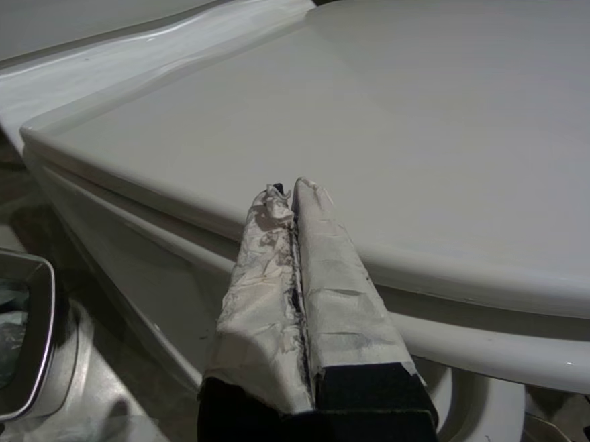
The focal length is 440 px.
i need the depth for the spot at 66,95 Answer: 419 millimeters
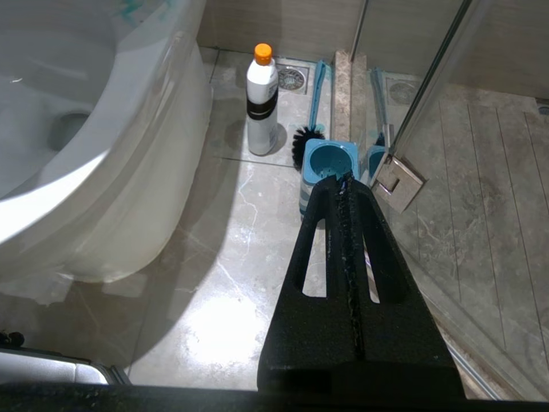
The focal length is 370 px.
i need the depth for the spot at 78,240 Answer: 456 millimeters
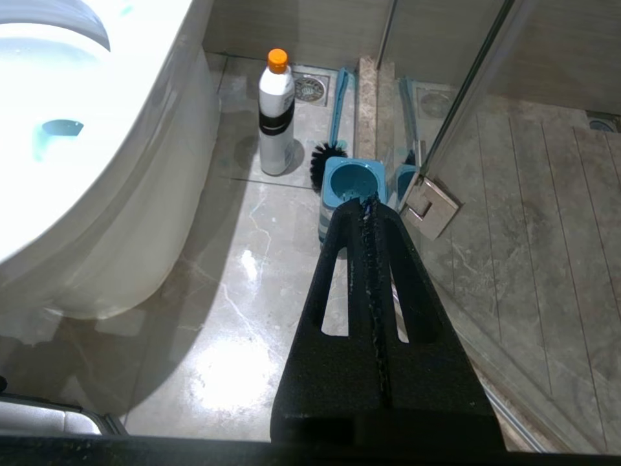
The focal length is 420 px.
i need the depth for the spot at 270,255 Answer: 795 millimeters
